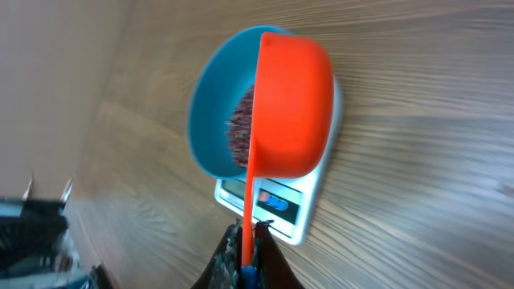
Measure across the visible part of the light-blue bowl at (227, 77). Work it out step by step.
Physical size ≈ 16.6 cm
Edges: (206, 172), (252, 27)
Size in pixels = sqrt((252 - 206)^2 + (172 - 27)^2) = 152 px
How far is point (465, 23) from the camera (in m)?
0.246
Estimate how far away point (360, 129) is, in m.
0.288
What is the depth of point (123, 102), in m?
0.759
